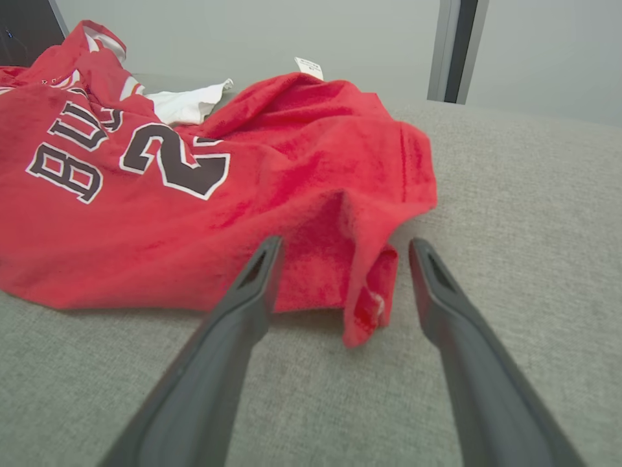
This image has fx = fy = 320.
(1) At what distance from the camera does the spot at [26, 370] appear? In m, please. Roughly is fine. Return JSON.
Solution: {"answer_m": 0.14}
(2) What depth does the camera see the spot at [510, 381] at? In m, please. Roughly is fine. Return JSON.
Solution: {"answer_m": 0.06}
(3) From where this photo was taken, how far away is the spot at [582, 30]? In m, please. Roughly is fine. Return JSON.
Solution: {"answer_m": 0.47}
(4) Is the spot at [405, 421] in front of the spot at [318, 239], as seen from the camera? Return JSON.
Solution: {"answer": true}
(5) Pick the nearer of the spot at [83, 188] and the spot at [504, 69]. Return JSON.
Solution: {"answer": "spot at [83, 188]"}
